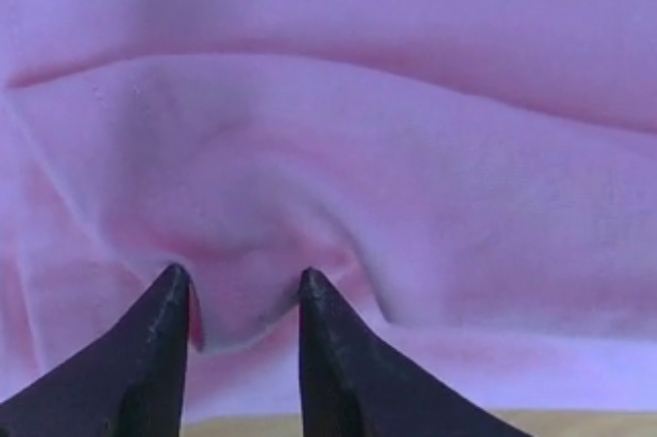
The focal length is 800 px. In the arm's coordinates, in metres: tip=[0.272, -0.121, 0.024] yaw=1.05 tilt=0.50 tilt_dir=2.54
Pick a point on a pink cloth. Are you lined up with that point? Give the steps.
Pink cloth: pixel (470, 7)
Where the gripper would land: (240, 277)
Gap right in the image ≈ 0.043 m
Gap up in the image ≈ 0.052 m
Image right, in the arm's axes = (cos(yaw), sin(yaw)) = (cos(1.05), sin(1.05)) = (0.498, 0.867)
Image up, in the arm's axes = (-sin(yaw), cos(yaw)) = (-0.867, 0.498)
Move = gap right × image right + gap up × image up = 0.043 × (0.498, 0.867) + 0.052 × (-0.867, 0.498) = (-0.024, 0.063) m
New position = tip + move = (0.272, -0.121) + (-0.024, 0.063) = (0.248, -0.058) m
Length of the move = √((-0.024)² + 0.063²) = 0.067 m
Lined up (within 0.02 m)? 0.067 ≥ 0.02, so no
